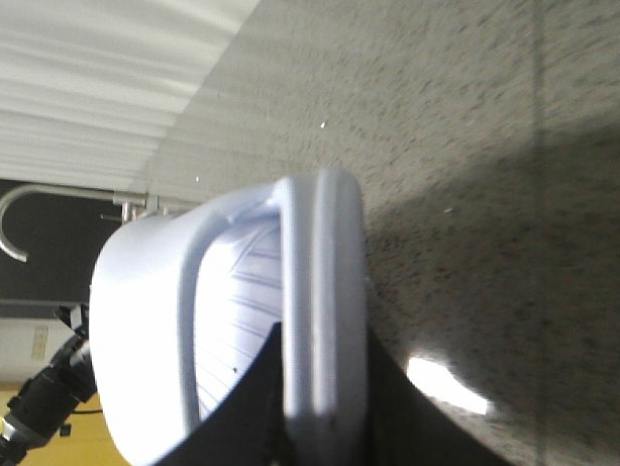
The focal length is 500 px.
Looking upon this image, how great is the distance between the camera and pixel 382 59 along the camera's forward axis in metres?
0.320

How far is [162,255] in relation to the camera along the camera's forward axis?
0.141m

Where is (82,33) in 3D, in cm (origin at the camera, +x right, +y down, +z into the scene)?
(-33.1, -29.0, 72.5)

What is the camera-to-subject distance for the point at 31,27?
71.0 centimetres

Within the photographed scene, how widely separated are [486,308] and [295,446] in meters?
0.157

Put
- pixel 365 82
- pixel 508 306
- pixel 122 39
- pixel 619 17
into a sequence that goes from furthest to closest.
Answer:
pixel 122 39 > pixel 365 82 > pixel 508 306 > pixel 619 17

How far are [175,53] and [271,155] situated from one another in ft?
1.250

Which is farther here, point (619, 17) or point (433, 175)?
point (433, 175)

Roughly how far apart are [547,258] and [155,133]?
105.7 centimetres

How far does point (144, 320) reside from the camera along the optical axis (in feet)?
0.470

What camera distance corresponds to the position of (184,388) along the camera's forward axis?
0.129m

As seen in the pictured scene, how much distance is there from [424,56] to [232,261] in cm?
17.0

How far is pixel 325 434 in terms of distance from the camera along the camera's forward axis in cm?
7.8

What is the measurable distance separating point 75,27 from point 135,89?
195 mm

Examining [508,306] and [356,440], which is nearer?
[356,440]

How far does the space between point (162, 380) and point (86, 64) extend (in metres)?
0.813

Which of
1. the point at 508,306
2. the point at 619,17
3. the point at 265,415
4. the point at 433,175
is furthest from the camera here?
the point at 433,175

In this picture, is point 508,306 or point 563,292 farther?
point 508,306

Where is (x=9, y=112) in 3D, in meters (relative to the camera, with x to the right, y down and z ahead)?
(-0.594, -0.238, 0.989)

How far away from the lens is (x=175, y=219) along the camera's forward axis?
155 millimetres

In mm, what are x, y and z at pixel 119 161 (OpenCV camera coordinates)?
(-494, -186, 1295)

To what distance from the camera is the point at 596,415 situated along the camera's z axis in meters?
0.166

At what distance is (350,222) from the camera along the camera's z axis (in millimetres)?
89
